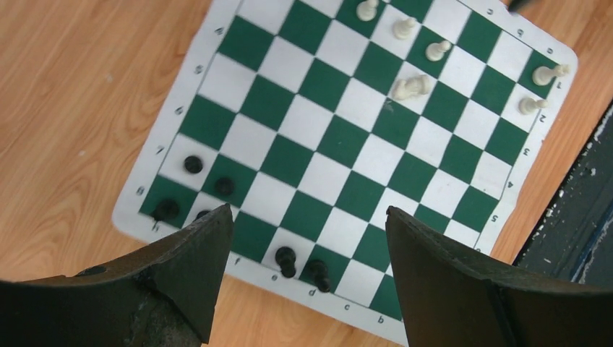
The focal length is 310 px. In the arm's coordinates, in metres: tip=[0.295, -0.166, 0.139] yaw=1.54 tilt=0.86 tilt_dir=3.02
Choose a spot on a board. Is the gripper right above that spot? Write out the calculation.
Board: pixel (330, 152)
Where the gripper would land: (293, 191)
Gap right in the image ≈ 0.033 m
Gap up in the image ≈ 0.035 m
Image right, in the arm's axes = (cos(yaw), sin(yaw)) = (cos(1.54), sin(1.54)) = (0.031, 1.000)
Image up, in the arm's axes = (-sin(yaw), cos(yaw)) = (-1.000, 0.031)
Move = gap right × image right + gap up × image up = 0.033 × (0.031, 1.000) + 0.035 × (-1.000, 0.031) = (-0.034, 0.034) m
New position = tip + move = (0.295, -0.166) + (-0.034, 0.034) = (0.261, -0.132) m
Distance to move = √((-0.034)² + 0.034²) = 0.048 m
Lined up (within 0.02 m)? 0.048 ≥ 0.02, so no
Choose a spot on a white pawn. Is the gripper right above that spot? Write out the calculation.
White pawn: pixel (437, 50)
Where the gripper would land: (293, 191)
Gap right in the image ≈ 0.126 m
Gap up in the image ≈ 0.127 m
Image right, in the arm's axes = (cos(yaw), sin(yaw)) = (cos(1.54), sin(1.54)) = (0.031, 1.000)
Image up, in the arm's axes = (-sin(yaw), cos(yaw)) = (-1.000, 0.031)
Move = gap right × image right + gap up × image up = 0.126 × (0.031, 1.000) + 0.127 × (-1.000, 0.031) = (-0.123, 0.130) m
New position = tip + move = (0.295, -0.166) + (-0.123, 0.130) = (0.172, -0.036) m
Distance to move = √((-0.123)² + 0.130²) = 0.179 m
Lined up (within 0.02 m)? 0.179 ≥ 0.02, so no
